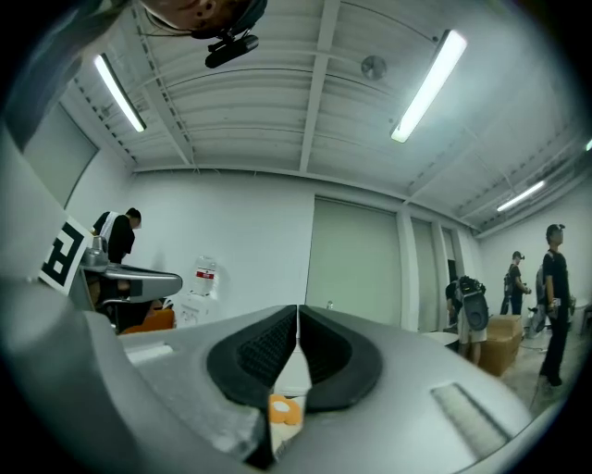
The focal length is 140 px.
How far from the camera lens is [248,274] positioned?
1.528 m

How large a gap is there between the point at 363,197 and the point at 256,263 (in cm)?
184.4

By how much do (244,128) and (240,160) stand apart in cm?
49.5

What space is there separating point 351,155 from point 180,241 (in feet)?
8.334

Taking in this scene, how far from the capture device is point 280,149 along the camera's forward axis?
1686mm

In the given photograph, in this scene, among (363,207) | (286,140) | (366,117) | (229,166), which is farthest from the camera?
(363,207)

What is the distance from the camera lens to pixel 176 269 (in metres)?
1.425

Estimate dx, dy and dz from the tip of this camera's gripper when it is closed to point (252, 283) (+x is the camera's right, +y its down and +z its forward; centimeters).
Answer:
(-49.9, 46.7, 139.6)

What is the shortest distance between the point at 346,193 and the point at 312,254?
1068 mm

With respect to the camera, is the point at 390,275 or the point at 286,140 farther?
the point at 390,275

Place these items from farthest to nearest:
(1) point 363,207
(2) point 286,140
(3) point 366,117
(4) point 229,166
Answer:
1. (1) point 363,207
2. (4) point 229,166
3. (2) point 286,140
4. (3) point 366,117

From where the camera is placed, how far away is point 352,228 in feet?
6.677

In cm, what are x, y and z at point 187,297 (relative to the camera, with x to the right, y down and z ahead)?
(-110.5, 60.4, 113.8)

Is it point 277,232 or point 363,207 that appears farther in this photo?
point 363,207

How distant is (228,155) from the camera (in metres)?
1.801

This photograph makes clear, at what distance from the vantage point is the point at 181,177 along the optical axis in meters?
1.816

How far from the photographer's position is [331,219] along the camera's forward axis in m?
2.029

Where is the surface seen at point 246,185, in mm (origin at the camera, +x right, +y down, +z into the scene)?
(-719, -749, 1873)

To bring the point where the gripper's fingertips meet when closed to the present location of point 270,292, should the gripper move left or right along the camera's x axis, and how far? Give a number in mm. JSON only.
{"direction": "left", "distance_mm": 287}

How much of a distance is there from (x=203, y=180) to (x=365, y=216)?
8.695 ft

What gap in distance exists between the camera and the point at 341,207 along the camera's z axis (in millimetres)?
2121

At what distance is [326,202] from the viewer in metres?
2.113

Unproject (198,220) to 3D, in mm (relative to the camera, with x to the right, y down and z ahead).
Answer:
(-1314, -228, 1640)

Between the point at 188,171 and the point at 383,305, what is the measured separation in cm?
371.7

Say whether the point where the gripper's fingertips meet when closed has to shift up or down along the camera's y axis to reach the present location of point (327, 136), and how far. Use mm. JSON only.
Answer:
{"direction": "up", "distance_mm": 1269}

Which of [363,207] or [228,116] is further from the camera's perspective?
[363,207]

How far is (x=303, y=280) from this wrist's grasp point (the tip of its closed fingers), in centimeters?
154.5
